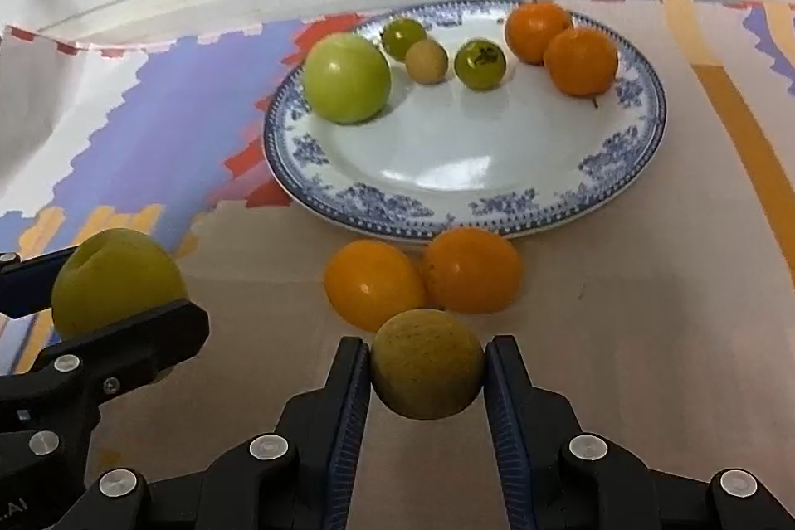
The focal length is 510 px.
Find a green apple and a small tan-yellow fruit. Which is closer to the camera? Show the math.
Green apple: at (347, 79), depth ≈ 25.7 cm
Small tan-yellow fruit: at (428, 362), depth ≈ 11.0 cm
Comparison: 11.0 < 25.7
Closer to the camera: small tan-yellow fruit
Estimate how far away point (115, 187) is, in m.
0.279
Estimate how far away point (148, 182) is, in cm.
27.6
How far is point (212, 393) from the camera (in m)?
0.178
